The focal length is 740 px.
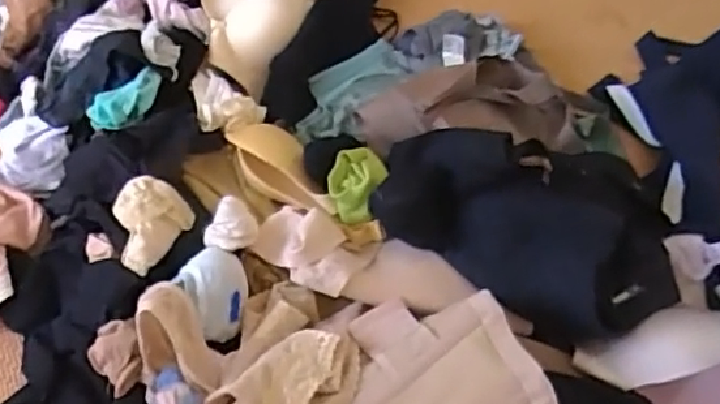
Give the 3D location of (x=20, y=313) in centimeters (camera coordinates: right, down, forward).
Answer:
(-33.8, 11.1, 73.9)

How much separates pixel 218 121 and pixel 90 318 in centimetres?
24.1

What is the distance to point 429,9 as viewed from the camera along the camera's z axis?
3.442ft

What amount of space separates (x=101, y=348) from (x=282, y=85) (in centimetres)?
36.9

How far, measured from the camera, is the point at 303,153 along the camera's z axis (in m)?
0.79

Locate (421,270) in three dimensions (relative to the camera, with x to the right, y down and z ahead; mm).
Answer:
(59, 66, 714)

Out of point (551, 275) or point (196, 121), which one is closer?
point (551, 275)

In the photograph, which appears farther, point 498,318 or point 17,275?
point 17,275

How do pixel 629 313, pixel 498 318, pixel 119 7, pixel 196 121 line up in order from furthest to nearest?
pixel 119 7, pixel 196 121, pixel 629 313, pixel 498 318

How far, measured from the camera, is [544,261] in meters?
0.71

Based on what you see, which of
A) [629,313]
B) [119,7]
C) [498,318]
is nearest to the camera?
[498,318]

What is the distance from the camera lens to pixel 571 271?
27.79 inches

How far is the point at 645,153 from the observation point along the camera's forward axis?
889 mm

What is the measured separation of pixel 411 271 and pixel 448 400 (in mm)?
142

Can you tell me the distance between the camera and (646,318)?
700 mm

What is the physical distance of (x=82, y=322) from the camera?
0.71 m

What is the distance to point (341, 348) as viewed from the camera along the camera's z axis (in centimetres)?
63.6

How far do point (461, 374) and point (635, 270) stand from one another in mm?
236

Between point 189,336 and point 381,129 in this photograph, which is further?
point 381,129

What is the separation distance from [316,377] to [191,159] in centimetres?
30.7

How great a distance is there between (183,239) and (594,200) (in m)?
0.39

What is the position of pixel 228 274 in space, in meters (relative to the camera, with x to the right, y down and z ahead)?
(-0.119, 0.066, 0.676)

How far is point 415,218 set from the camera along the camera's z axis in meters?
0.70
